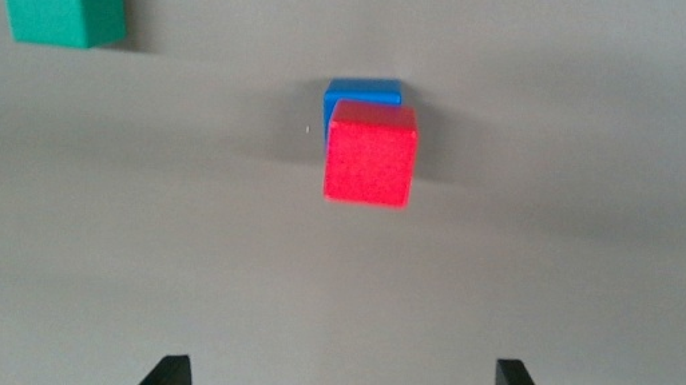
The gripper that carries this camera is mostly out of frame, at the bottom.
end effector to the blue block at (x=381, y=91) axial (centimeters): 19
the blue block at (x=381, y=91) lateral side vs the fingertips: right
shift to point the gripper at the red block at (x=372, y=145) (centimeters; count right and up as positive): +1, +7
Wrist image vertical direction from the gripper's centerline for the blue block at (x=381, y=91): up
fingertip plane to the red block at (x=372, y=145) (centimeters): 13
